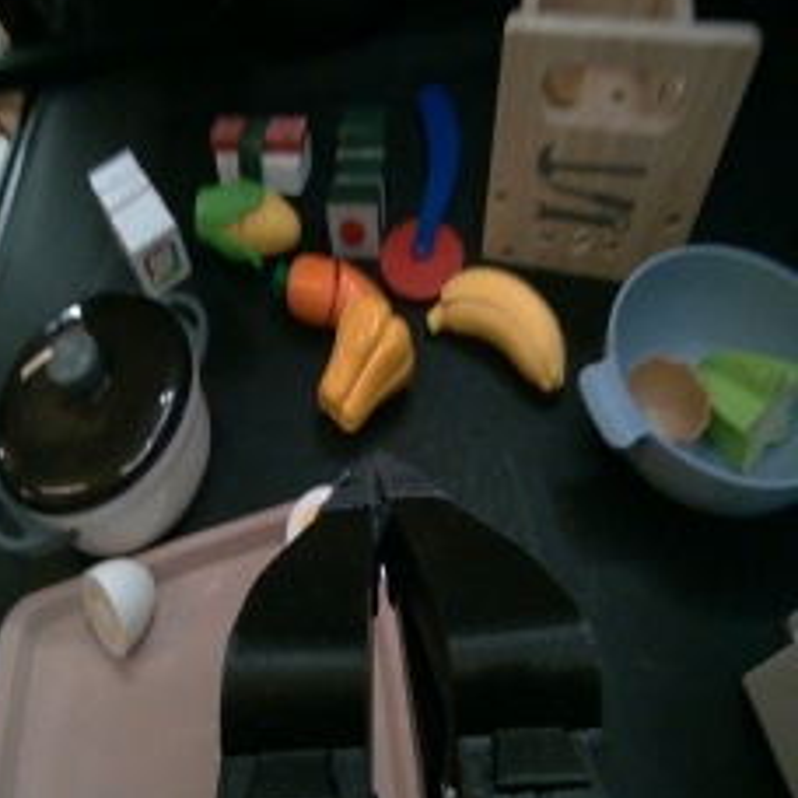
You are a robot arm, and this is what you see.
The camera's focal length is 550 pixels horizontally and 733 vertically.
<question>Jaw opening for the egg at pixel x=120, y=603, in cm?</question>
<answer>The egg at pixel x=120, y=603 is approximately 3.6 centimetres in width.</answer>
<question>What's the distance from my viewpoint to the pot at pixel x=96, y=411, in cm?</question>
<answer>Relative to the camera, the pot at pixel x=96, y=411 sits at a depth of 28.7 centimetres.</answer>
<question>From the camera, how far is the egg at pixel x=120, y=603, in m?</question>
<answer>The egg at pixel x=120, y=603 has a depth from the camera of 0.278 metres.</answer>
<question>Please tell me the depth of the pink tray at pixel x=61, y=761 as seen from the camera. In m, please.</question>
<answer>From the lens, the pink tray at pixel x=61, y=761 is about 0.271 metres away.</answer>
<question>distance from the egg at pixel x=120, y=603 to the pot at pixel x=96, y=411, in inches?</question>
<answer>The egg at pixel x=120, y=603 and the pot at pixel x=96, y=411 are 3.0 inches apart.</answer>
